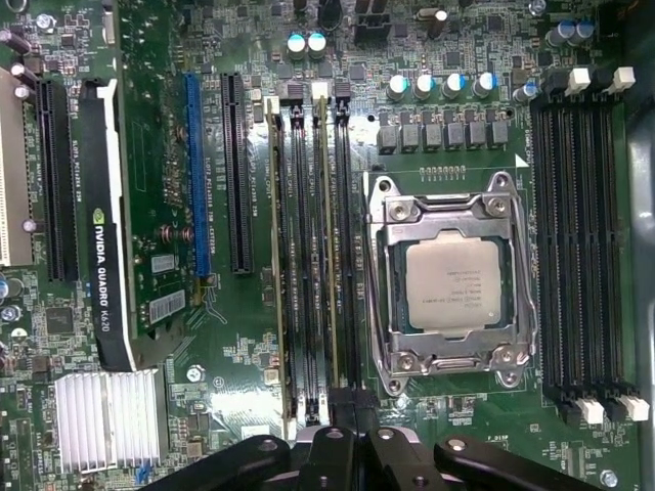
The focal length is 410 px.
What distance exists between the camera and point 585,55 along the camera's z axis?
19.3 centimetres

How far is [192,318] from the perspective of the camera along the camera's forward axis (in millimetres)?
189

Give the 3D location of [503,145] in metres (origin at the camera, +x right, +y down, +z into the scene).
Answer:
(0.084, -0.050, 0.192)

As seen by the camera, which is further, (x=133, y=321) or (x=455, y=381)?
(x=455, y=381)

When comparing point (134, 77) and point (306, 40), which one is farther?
point (306, 40)

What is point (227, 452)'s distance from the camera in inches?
3.96

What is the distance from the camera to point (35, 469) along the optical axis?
187 millimetres

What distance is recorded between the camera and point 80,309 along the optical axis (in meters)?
0.19

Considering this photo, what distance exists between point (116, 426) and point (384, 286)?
0.14 metres

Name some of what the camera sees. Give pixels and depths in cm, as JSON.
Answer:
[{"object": "motherboard", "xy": [194, 93], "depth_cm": 18.2}, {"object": "processor", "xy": [454, 285], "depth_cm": 18.5}]

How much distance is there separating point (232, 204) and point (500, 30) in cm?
15.1

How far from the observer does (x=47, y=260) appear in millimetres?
178

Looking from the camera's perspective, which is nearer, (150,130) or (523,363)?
(150,130)

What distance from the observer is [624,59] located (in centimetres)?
19.3

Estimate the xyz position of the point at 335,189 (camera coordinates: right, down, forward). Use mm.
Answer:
(4, -29, 189)

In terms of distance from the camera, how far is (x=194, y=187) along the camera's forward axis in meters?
0.18

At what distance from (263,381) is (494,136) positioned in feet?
0.51

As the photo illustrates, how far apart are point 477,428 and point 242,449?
0.14 metres
